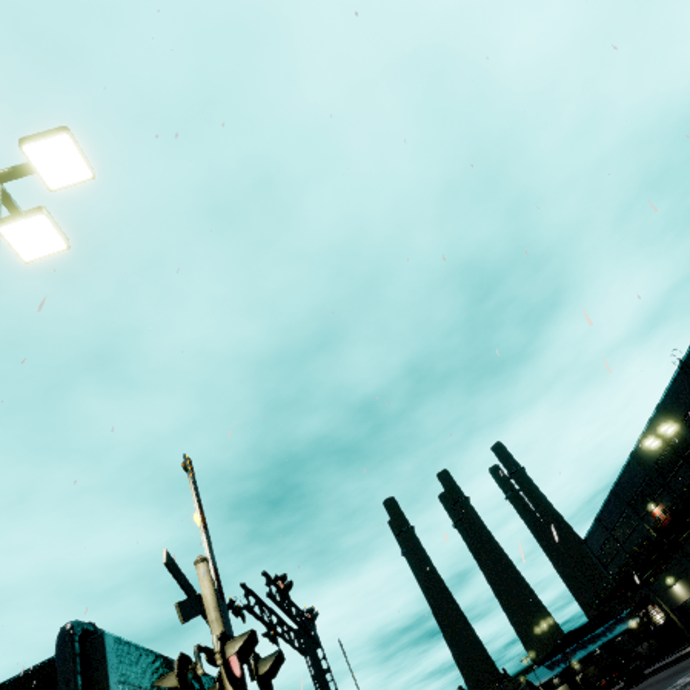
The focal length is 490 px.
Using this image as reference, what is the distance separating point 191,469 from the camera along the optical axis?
8.99 metres

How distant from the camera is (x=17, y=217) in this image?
7.78m

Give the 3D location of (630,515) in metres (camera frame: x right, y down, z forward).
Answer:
(31.51, 18.86, 49.84)

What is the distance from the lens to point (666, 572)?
3413 cm

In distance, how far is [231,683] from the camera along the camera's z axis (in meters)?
5.21

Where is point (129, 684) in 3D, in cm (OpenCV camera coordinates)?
(-1153, 1862, 2674)

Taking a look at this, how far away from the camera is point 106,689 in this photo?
24.5 metres

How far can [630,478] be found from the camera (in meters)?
47.2

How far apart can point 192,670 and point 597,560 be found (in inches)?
2745

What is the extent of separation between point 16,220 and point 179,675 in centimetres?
657

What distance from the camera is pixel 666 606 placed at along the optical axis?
35.7 meters

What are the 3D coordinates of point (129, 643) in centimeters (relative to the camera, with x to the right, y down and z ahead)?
(-1217, 1730, 2842)

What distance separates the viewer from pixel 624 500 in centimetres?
4960

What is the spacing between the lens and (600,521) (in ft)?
184
